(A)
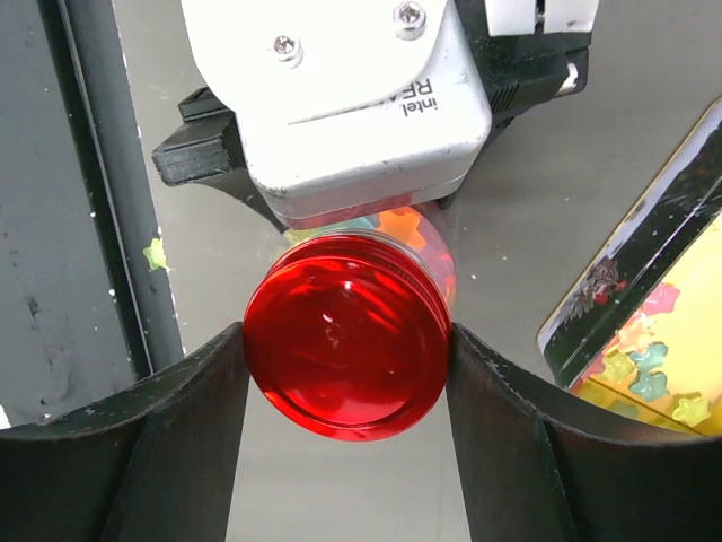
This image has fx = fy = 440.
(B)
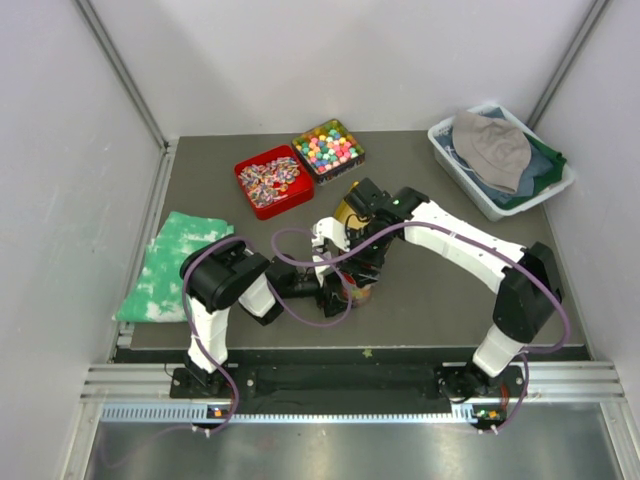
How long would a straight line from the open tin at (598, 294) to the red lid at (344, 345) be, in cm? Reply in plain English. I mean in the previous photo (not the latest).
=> About 16.5 centimetres.
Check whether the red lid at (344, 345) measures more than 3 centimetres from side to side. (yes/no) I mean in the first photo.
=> Yes
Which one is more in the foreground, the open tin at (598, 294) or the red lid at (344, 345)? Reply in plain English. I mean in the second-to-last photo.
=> The red lid is closer.
